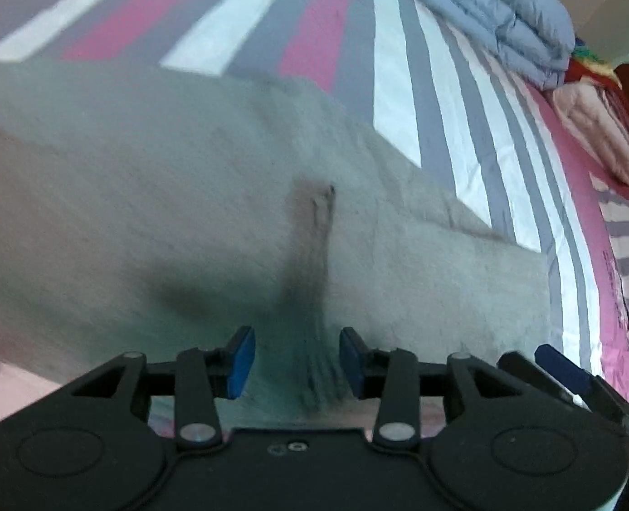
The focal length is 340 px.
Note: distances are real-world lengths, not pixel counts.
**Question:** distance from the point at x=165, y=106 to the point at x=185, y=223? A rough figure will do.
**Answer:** 10 cm

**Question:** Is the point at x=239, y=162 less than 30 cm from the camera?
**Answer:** yes

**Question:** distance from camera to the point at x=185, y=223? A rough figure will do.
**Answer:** 20 cm

